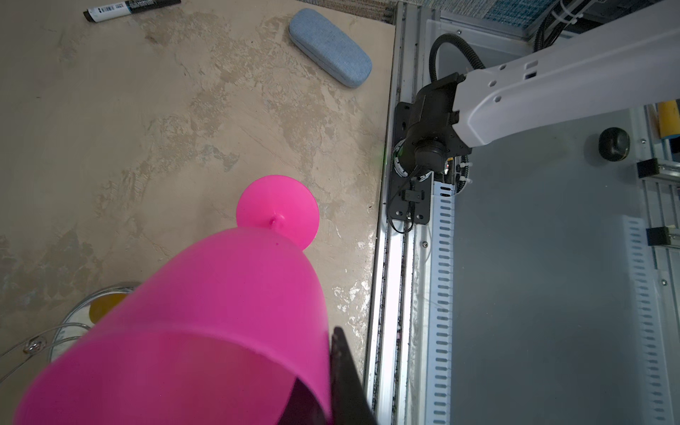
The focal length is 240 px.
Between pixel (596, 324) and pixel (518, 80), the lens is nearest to pixel (518, 80).
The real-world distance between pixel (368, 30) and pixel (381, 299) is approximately 45.8 centimeters.
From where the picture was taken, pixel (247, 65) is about 41.2 centimeters away.
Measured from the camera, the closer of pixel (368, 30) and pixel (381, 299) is pixel (381, 299).
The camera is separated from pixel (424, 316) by 36.9 centimeters.
